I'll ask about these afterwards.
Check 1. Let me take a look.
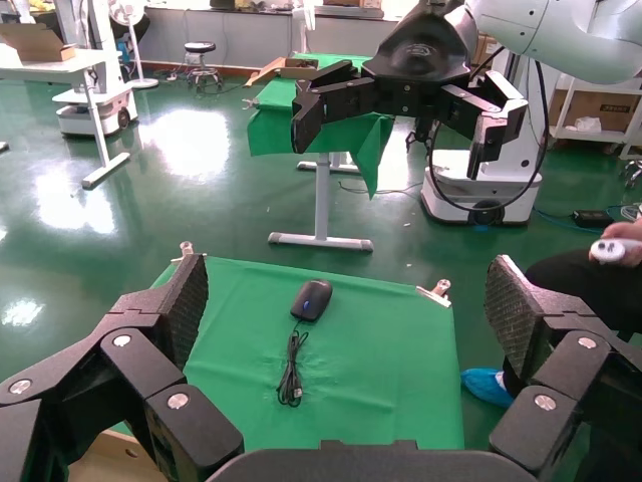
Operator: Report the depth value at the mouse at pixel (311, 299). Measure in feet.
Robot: 2.8
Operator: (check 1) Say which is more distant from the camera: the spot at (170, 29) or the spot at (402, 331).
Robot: spot at (170, 29)
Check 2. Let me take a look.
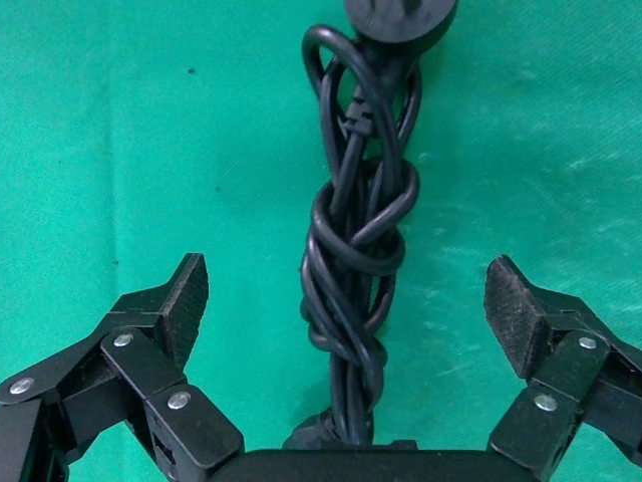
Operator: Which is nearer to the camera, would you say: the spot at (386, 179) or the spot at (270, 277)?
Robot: spot at (386, 179)
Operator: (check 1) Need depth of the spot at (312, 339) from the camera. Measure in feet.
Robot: 2.6
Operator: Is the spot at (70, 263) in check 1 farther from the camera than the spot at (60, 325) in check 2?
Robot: yep
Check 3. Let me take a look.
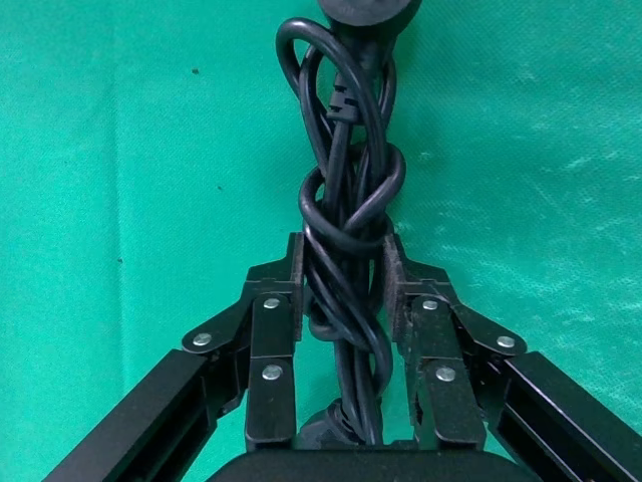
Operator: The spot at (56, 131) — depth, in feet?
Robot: 0.7
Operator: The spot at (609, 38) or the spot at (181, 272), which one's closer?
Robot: spot at (609, 38)
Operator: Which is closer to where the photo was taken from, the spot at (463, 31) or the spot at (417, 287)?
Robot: spot at (417, 287)
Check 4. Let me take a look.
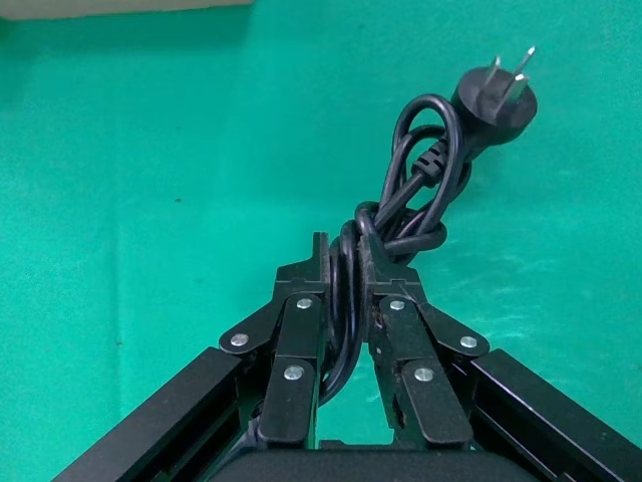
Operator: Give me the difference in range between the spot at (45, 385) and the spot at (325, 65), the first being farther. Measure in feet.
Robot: 0.2
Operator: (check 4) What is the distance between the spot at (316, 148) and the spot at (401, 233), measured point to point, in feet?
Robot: 0.3
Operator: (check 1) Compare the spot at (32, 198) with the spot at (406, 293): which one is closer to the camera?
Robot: spot at (406, 293)
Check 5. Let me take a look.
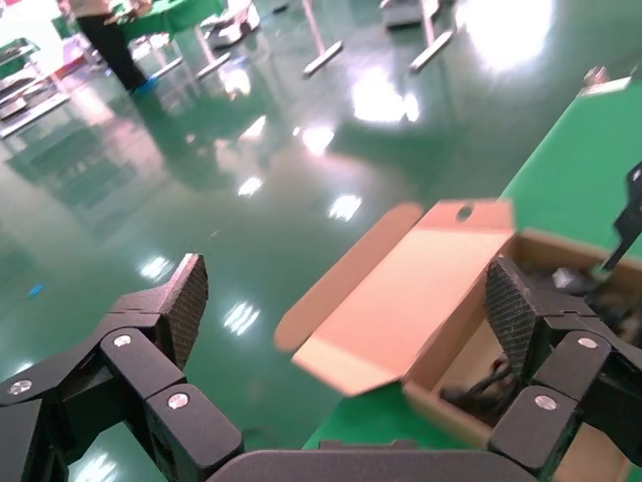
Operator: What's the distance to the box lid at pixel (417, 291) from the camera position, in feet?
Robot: 1.8
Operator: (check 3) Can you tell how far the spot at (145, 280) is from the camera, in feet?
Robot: 0.8
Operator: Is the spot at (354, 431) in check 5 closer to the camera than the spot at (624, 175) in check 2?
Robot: nope
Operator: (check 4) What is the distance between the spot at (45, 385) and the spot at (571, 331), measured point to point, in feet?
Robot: 1.1
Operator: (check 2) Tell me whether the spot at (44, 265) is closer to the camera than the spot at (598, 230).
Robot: nope
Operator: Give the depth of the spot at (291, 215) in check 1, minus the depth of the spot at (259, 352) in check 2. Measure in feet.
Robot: 8.7
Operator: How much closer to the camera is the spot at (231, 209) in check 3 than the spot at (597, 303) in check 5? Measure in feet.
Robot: 0.9
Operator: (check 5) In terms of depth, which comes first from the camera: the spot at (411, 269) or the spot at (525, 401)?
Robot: spot at (525, 401)
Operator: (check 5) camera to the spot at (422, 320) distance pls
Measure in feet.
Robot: 1.6
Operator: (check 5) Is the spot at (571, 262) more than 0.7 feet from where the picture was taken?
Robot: yep
